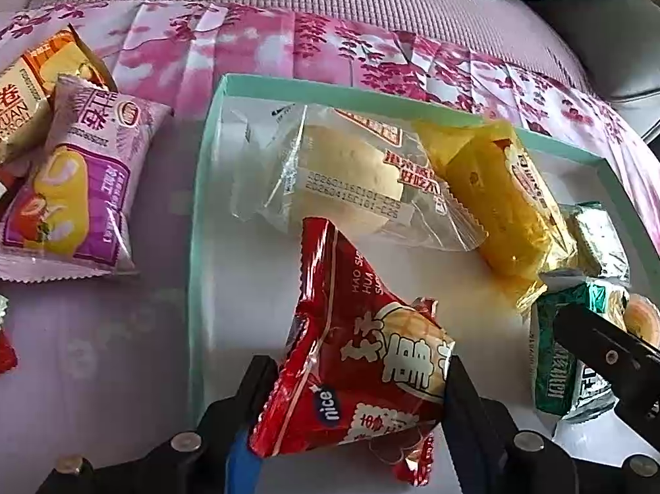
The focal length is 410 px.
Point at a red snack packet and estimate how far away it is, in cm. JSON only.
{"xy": [362, 357], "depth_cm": 10.3}
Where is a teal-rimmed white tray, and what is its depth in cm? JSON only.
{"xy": [197, 239], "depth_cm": 13.3}
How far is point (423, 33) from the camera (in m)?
0.352
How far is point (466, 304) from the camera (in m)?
0.187
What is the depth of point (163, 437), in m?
0.119
